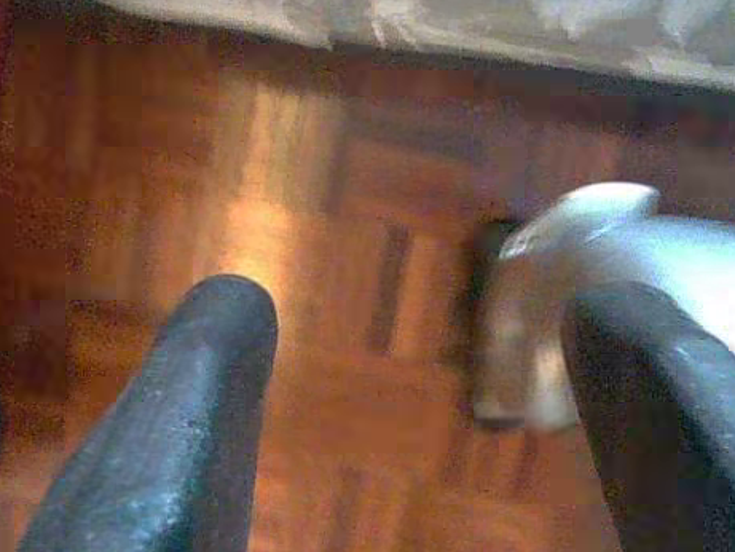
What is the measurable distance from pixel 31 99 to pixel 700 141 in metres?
0.67

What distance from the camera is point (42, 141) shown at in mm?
676

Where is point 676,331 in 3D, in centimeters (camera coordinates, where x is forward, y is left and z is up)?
(7.8, -3.8, -0.7)

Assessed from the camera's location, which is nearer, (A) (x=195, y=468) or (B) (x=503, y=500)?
(A) (x=195, y=468)

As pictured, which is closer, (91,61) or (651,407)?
(651,407)

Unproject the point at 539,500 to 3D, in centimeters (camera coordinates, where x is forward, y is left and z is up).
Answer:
(68.0, -18.4, -24.1)

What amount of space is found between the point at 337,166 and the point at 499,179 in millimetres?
161

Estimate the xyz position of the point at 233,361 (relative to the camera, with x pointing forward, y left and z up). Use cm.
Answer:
(7.5, 1.6, -1.0)

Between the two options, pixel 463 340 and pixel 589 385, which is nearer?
pixel 589 385

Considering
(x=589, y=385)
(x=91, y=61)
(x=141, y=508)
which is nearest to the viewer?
(x=141, y=508)

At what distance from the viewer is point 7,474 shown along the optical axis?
2.489 ft

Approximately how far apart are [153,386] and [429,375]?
61.6cm

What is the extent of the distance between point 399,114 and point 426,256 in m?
0.14

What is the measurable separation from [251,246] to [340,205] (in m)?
0.11

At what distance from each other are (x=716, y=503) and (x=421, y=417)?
632mm

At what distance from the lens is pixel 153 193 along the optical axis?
67.3 cm

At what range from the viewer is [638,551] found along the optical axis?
0.256 ft

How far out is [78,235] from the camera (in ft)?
2.27

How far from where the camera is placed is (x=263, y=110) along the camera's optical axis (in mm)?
639

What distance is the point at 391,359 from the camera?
0.67m

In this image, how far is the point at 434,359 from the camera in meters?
0.67

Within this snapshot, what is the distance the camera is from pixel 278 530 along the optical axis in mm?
727

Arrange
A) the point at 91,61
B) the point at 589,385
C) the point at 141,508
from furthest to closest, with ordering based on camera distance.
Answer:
the point at 91,61, the point at 589,385, the point at 141,508
